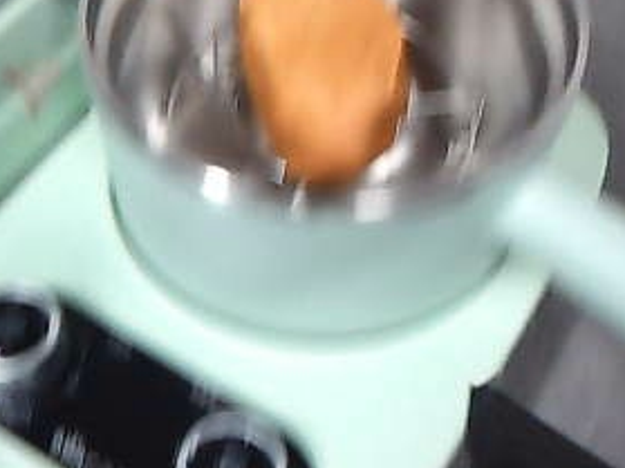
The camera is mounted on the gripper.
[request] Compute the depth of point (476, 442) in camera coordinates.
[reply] It's 121 millimetres away.
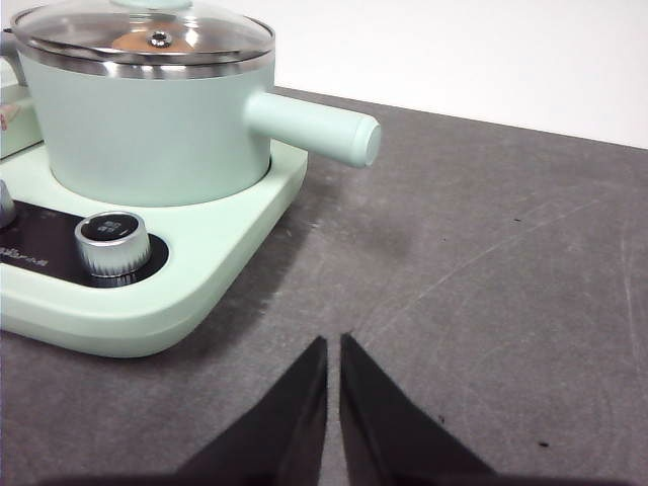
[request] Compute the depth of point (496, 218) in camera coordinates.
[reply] It's 441 millimetres away.
